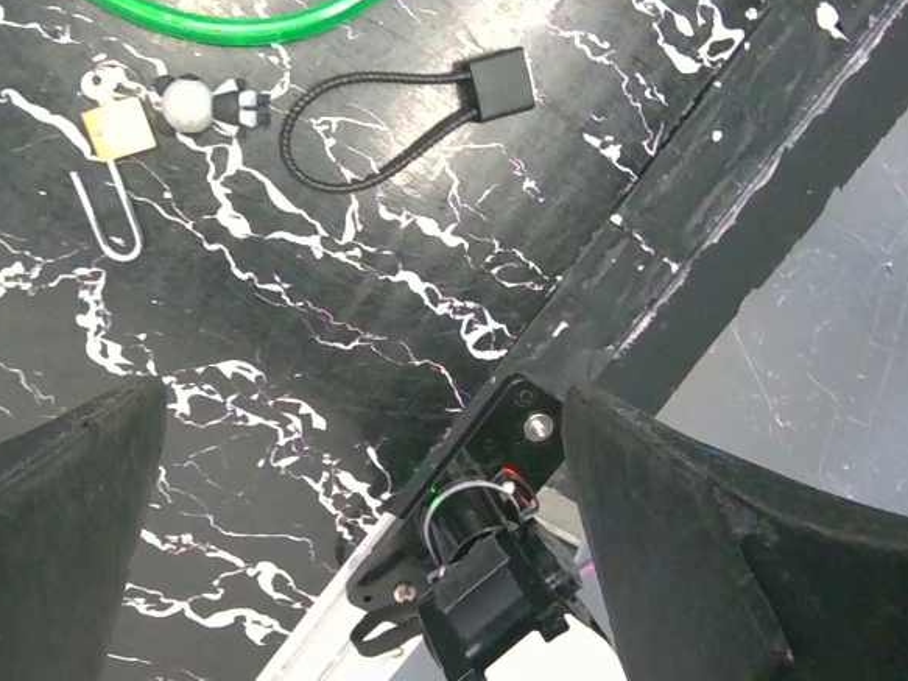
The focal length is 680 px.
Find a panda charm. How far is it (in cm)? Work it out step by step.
Pixel: (197, 108)
Edge pixels: (151, 105), (267, 105)
Size in the image = 267 − 151 = 116 px
Physical size ≈ 5.9 cm
Depth = focal length × physical size / size in the image = 680 × 5.9 / 116 = 34.6 cm
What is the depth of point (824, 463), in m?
0.504
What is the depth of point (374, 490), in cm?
44.5
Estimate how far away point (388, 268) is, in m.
0.398
